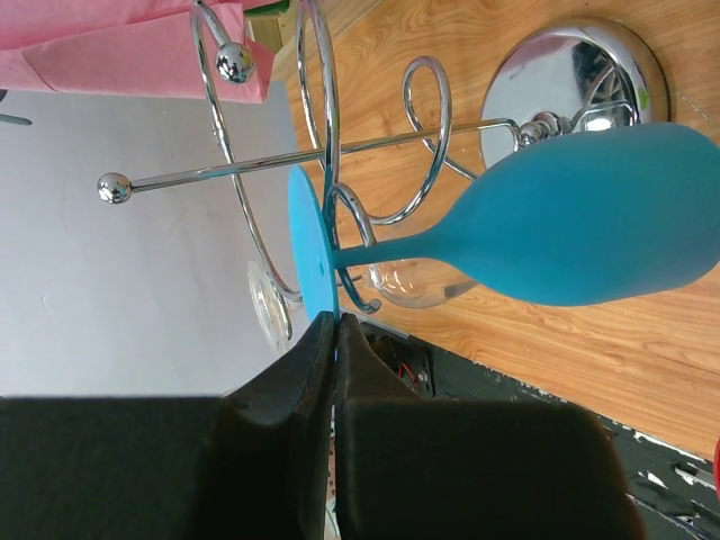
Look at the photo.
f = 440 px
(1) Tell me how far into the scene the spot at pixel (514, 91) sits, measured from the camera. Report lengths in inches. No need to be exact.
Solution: 13 inches
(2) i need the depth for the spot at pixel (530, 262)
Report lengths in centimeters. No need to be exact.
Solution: 14 centimeters
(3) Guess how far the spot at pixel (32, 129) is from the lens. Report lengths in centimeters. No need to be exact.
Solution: 69 centimeters
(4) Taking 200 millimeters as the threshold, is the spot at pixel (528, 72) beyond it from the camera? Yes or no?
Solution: yes
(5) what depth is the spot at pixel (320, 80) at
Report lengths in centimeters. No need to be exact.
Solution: 67 centimeters
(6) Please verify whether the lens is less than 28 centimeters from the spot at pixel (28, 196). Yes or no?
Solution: no
